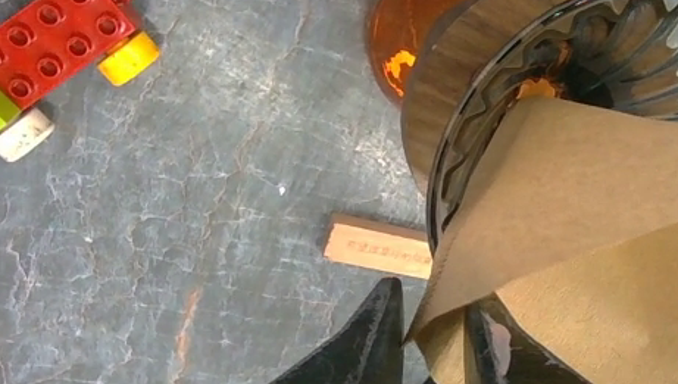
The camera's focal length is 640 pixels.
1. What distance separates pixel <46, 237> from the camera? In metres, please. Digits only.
0.367
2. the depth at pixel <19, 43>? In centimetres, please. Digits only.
29.6
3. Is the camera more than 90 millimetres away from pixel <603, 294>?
Yes
